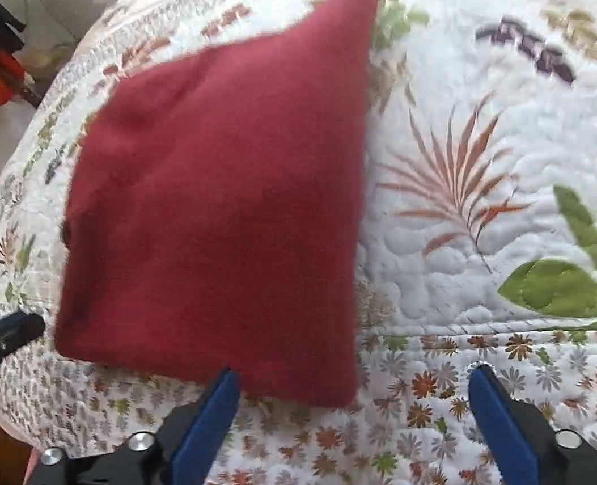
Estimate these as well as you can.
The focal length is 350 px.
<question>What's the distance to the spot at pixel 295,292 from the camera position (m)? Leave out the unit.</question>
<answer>0.159</answer>
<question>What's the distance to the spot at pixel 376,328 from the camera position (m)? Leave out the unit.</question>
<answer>0.181</answer>
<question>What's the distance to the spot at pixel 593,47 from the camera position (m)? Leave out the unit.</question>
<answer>0.176</answer>
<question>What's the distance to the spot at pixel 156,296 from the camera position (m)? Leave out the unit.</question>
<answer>0.197</answer>
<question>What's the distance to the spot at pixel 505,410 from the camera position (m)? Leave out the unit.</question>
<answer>0.076</answer>
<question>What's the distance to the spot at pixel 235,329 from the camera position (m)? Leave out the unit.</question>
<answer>0.171</answer>
